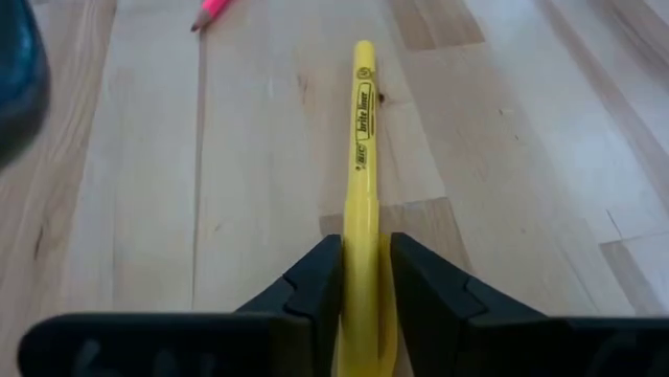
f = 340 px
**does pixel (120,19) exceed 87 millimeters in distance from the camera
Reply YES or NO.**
YES

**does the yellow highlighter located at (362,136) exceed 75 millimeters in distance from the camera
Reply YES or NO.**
YES

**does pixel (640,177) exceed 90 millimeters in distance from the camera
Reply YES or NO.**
YES

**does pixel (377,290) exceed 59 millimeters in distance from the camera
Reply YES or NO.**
YES

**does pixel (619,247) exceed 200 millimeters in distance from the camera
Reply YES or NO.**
NO

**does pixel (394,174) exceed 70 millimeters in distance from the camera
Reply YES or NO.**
YES

